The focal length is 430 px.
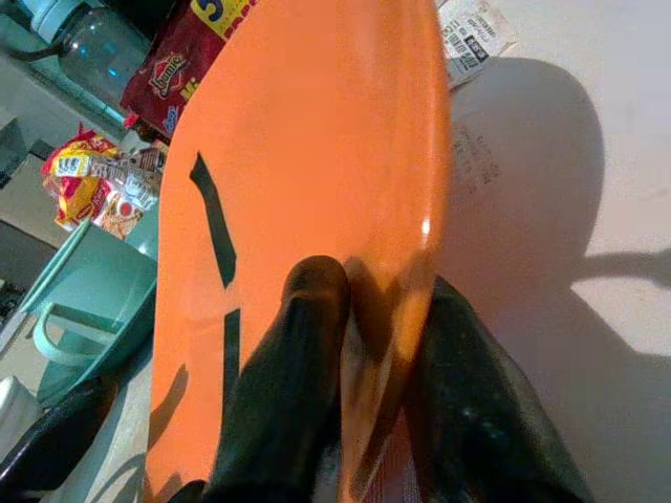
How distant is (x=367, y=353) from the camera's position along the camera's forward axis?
0.082 metres

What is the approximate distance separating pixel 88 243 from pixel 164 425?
0.521ft

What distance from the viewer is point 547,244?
4.49 inches

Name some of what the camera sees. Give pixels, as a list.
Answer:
- plate (305, 125)

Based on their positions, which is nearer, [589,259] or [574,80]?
[589,259]

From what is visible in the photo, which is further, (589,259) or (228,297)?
(228,297)

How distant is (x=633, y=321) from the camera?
8.9cm

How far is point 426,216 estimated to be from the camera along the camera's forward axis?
7.0 cm

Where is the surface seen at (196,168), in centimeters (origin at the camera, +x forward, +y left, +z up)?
(23.8, 7.7, 4.5)

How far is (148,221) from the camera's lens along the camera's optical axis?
1.397ft

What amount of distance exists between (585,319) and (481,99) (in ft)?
0.358

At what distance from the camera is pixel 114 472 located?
0.245 m

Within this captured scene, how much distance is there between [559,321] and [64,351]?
30.4 centimetres

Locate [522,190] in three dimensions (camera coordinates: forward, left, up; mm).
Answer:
(131, -58, 18)

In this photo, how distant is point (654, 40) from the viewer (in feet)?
0.410

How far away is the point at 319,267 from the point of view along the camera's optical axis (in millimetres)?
83

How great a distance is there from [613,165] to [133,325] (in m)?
0.282

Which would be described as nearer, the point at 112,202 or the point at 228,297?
the point at 228,297
